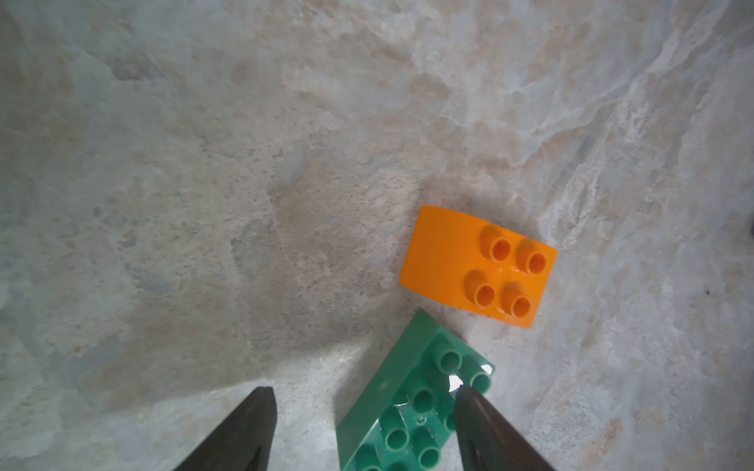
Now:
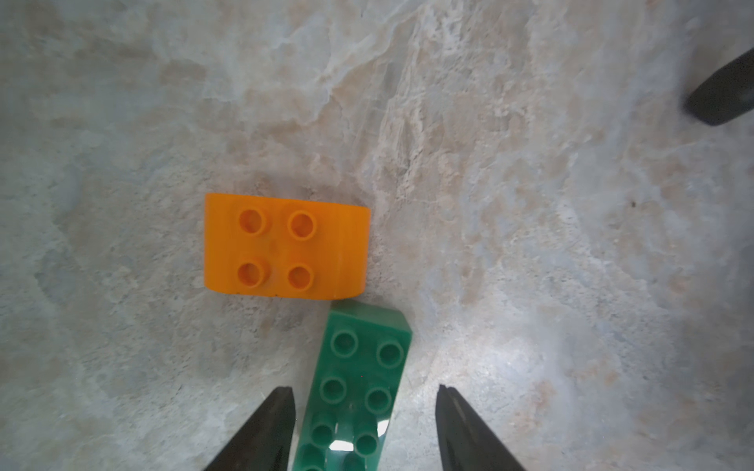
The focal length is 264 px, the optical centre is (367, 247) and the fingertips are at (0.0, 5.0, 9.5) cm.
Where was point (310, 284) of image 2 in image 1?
[527, 315]
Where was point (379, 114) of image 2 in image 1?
[569, 174]
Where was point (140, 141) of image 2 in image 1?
[375, 138]
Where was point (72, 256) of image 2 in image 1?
[275, 231]
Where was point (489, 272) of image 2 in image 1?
[606, 324]
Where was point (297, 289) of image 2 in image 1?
[516, 317]
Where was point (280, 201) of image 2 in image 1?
[516, 236]
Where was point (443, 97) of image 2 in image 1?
[615, 175]
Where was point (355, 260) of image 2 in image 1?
[540, 296]
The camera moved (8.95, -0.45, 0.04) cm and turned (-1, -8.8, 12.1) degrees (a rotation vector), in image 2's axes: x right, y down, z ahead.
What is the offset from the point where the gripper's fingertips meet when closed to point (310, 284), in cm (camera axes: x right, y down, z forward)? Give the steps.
In image 1: (527, 315)
Lens distortion: small
Corrected for the turn = (527, 315) rotated by (1, 8.8, -12.1) degrees = (600, 274)
Disparity in x = 600 - 310 = 290 px
Pixels from centre = 600 - 367 = 233 px
Depth = (focal length * move right - pixels from centre * move ahead) / disparity = (264 * 8.95 - 233 * 0.04) / 290 = (2362.8 - 9.32) / 290 = 2353.48 / 290 = 8.1 cm
Right of the camera = (x - centre x) * depth / focal length = (310 - 367) * 8.1 / 264 = -1.7 cm
Down from the camera = (y - centre y) * depth / focal length = (284 - 247) * 8.1 / 264 = 1.1 cm
From the fingertips = (right, down, depth) - fingertips = (-1.7, 1.1, 8.1) - (0.0, 5.0, 9.5) = (-1.7, -3.9, -1.4) cm
Would closing now pinch that exact spot? no
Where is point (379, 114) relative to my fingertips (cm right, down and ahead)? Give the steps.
In image 1: (569, 174)
Lens distortion: small
Corrected for the turn = (569, 174) rotated by (1, 8.8, -12.1) degrees = (619, 107)
Disparity in x = 619 - 379 = 240 px
Pixels from centre = 619 - 367 = 252 px
Depth = (focal length * move right - pixels from centre * move ahead) / disparity = (264 * 8.95 - 252 * 0.04) / 240 = (2362.8 - 10.08) / 240 = 2352.72 / 240 = 9.8 cm
Right of the camera ~ 0.5 cm
Down from the camera ~ -4.6 cm
From the fingertips = (right, down, depth) - fingertips = (0.5, -4.6, 9.8) - (0.0, 5.0, 9.5) = (0.5, -9.6, 0.3) cm
Would closing now pinch that exact spot? no
